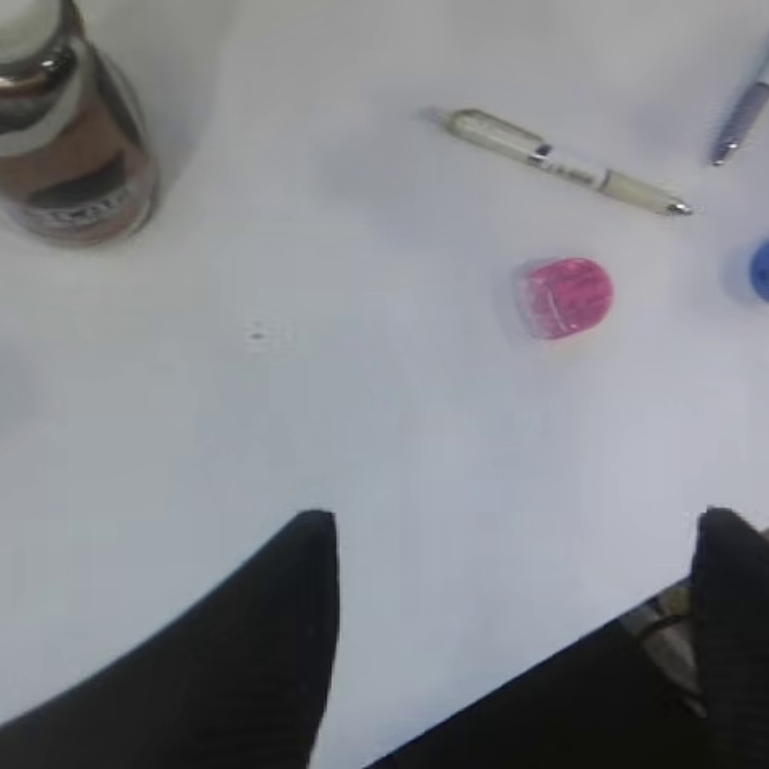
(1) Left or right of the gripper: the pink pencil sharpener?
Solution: right
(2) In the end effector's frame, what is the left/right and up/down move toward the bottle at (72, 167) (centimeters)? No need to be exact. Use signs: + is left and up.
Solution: [14, 4]
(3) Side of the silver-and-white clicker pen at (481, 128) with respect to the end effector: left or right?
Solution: left
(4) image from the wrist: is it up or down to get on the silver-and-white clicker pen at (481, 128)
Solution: up
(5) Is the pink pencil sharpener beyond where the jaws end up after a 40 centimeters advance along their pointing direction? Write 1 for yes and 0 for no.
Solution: 0
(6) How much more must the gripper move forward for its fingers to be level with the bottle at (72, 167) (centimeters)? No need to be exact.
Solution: 15
